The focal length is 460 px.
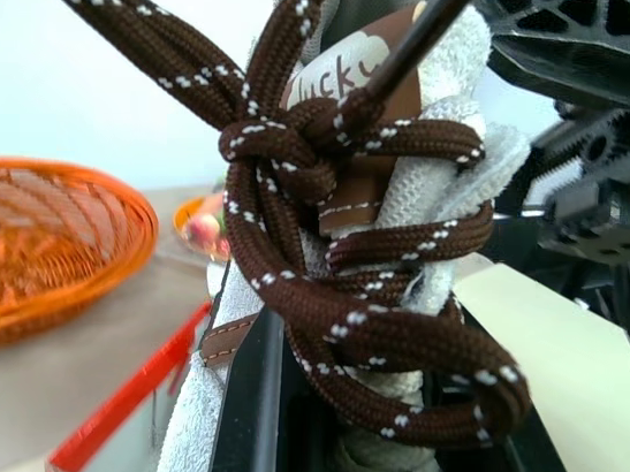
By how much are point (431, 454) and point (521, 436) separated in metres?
0.012

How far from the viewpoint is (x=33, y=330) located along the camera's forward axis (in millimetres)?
354

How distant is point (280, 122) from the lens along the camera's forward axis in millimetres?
61

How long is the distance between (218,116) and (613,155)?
0.336 ft

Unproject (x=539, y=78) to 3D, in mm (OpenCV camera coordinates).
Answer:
(43, -30, 86)

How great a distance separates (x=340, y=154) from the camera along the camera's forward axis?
0.061 m

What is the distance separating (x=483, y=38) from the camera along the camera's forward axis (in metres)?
0.066

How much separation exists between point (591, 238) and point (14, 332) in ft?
1.234

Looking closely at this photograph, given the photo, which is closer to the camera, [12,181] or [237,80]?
[237,80]

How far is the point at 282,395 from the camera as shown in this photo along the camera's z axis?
0.060 meters

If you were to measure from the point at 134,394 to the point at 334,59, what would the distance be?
0.779ft

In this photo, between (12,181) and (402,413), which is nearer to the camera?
(402,413)

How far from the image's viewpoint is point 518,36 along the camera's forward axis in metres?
0.083

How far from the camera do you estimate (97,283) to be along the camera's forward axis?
342 millimetres

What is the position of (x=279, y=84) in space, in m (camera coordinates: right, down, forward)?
(-0.005, -0.020, 0.061)

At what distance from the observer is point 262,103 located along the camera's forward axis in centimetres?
6.1

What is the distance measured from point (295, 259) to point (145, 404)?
25.1 cm

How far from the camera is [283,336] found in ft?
0.227

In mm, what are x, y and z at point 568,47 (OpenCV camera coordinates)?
(47, -35, 84)

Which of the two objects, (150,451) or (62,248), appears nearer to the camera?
(150,451)

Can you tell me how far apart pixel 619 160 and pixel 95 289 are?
33.4cm

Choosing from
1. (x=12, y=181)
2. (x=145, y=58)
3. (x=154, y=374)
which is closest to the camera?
(x=145, y=58)

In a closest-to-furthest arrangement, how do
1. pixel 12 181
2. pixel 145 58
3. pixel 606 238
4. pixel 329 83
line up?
1. pixel 145 58
2. pixel 329 83
3. pixel 606 238
4. pixel 12 181
